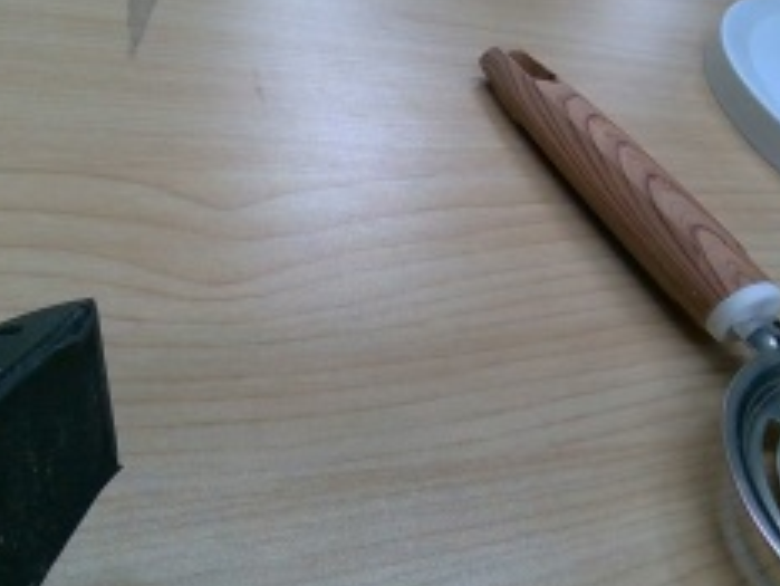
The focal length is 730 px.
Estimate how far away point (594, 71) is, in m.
0.26
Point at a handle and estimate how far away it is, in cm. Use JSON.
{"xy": [677, 239], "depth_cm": 17.4}
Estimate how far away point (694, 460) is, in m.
0.15
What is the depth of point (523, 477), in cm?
13.8
